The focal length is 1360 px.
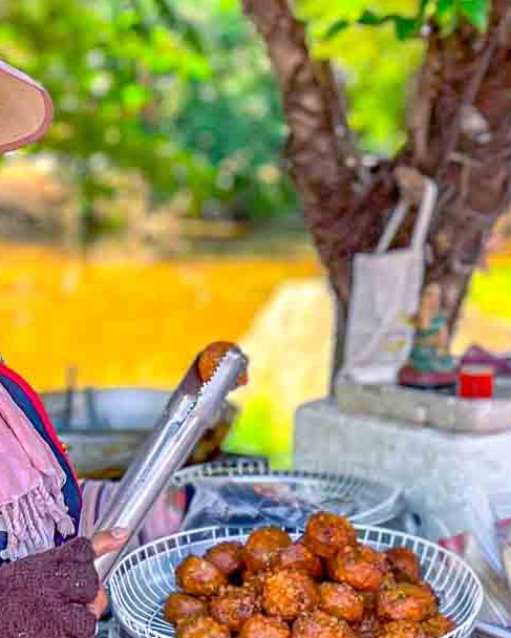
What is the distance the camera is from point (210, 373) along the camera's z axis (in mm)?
1914

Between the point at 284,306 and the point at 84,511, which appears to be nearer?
the point at 84,511

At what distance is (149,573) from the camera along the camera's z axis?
211cm

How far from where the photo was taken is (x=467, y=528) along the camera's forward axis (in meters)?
2.40

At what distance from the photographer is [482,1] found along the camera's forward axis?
9.54ft

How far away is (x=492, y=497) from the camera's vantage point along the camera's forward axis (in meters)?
2.41

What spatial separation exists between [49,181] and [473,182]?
1529 cm

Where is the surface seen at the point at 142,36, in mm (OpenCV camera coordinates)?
(-422, -1054, 5043)

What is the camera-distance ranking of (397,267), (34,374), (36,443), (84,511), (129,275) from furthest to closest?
1. (129,275)
2. (34,374)
3. (397,267)
4. (84,511)
5. (36,443)

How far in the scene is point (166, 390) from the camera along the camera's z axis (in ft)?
10.5

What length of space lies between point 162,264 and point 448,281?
18.3 m

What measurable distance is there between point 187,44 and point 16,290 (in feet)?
45.2

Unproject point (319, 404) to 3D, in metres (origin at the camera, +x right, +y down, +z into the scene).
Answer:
(0.13, 0.17, 2.73)

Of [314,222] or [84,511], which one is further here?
[314,222]

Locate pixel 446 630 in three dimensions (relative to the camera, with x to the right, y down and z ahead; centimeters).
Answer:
(25, 41, 183)

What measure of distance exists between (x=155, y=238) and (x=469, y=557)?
19.5 metres

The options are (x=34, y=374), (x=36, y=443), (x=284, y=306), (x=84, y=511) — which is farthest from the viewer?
(x=34, y=374)

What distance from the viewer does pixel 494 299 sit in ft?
39.5

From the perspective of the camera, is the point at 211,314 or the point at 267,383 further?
the point at 211,314

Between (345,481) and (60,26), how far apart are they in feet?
11.9

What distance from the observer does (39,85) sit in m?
1.90

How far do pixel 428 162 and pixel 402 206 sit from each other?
17 centimetres

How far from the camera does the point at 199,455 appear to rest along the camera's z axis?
2.78m
